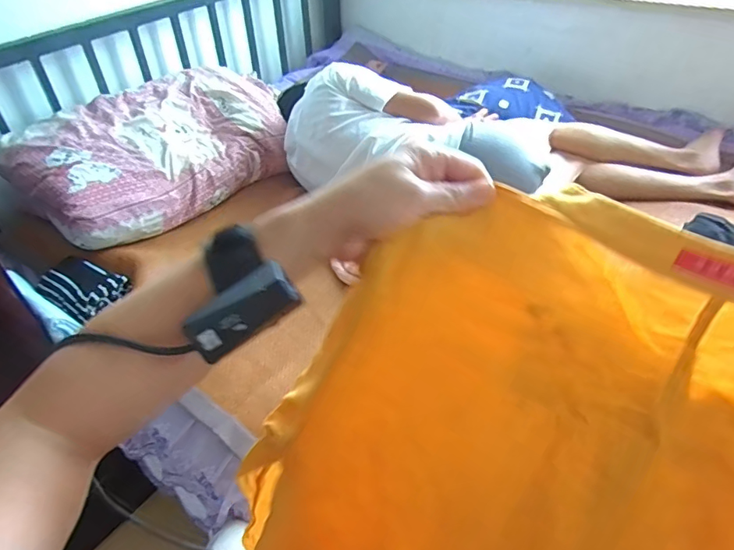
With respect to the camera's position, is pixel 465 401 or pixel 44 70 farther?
pixel 44 70

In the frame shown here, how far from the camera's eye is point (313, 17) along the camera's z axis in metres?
1.81

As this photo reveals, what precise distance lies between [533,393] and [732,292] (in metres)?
0.12

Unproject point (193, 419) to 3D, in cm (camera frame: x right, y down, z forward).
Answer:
(-28.6, 23.9, 77.9)

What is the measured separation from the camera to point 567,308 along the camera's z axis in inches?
12.53

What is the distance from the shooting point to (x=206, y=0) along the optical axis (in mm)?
1465

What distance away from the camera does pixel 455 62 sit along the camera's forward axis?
176.7 cm

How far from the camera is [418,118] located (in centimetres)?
112.6

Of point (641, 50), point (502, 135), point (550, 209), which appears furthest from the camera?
point (641, 50)

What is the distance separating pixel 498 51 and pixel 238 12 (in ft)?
2.90

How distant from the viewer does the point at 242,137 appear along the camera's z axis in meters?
1.29

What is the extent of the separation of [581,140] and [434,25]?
80.2 centimetres

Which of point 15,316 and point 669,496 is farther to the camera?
point 15,316

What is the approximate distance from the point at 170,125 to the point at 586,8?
1279 mm

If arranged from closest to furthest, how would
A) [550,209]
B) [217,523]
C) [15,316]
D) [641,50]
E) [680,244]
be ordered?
[680,244]
[550,209]
[217,523]
[15,316]
[641,50]

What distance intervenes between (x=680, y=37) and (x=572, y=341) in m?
1.50

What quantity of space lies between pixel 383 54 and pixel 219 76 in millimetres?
720

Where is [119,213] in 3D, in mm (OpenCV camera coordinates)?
(-526, -132, 992)

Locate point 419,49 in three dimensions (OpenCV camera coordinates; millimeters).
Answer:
(188, -826, 1793)

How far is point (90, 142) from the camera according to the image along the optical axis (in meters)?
1.07

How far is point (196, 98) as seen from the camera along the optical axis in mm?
1296

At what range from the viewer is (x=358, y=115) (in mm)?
1114

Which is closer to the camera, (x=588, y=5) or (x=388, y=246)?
(x=388, y=246)
